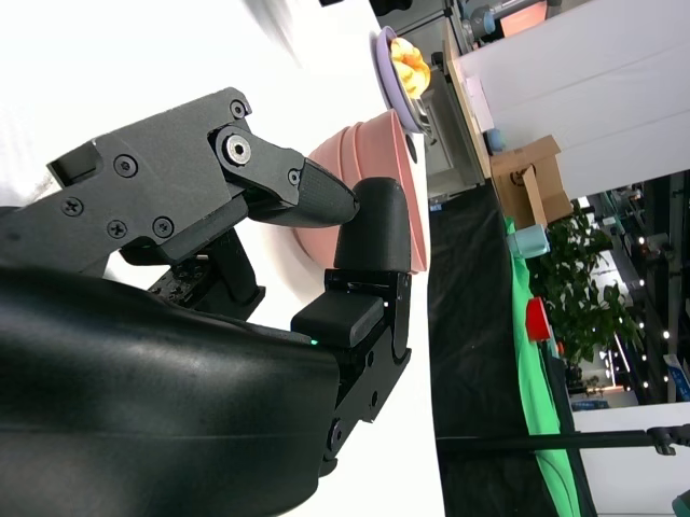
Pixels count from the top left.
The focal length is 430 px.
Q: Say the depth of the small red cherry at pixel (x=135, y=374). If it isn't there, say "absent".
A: absent
